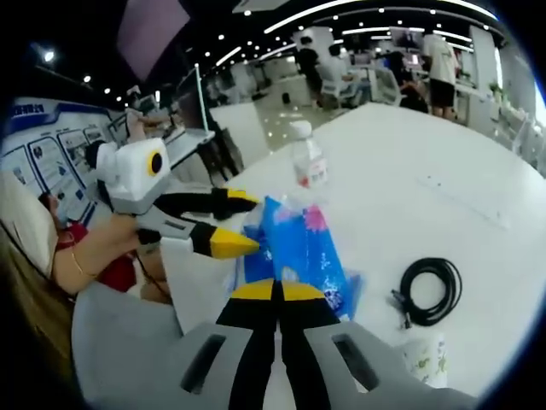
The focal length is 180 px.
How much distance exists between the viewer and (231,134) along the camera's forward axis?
1.80 meters

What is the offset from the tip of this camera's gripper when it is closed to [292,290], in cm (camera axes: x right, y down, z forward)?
(-0.2, -0.3, -3.1)

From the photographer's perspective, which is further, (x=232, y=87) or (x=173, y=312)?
(x=232, y=87)

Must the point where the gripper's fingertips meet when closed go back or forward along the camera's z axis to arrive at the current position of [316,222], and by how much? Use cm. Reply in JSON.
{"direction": "forward", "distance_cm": 6.0}

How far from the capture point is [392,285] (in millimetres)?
202

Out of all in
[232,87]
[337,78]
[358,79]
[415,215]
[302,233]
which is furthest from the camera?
[232,87]

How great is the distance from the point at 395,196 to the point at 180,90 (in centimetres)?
84.4

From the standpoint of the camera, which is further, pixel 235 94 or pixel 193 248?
pixel 235 94

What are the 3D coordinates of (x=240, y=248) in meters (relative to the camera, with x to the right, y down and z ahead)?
(-0.031, 0.040, 0.146)

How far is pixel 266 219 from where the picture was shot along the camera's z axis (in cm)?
17.4

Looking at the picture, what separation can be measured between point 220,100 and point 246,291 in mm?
5513

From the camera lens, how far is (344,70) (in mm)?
2053

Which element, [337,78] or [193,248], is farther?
[337,78]

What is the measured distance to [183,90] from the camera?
21.69 inches

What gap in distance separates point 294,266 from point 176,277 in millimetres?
319

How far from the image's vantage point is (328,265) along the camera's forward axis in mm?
148

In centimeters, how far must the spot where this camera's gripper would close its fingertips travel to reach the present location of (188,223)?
10.0

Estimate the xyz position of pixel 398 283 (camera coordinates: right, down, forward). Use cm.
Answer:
(17.8, 11.9, 20.0)

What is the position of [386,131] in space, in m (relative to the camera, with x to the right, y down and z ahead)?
(0.394, -0.249, 0.528)

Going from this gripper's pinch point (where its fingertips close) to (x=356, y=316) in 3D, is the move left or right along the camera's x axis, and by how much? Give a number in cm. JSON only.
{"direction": "right", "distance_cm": 9.5}

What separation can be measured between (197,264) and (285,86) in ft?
15.69

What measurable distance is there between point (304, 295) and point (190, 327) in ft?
0.89

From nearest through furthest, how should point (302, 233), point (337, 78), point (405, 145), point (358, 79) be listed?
1. point (302, 233)
2. point (405, 145)
3. point (337, 78)
4. point (358, 79)

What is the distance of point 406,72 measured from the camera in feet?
4.25

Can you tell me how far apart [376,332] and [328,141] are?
559 millimetres

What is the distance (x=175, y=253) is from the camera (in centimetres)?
38.0

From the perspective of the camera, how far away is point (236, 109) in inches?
69.19
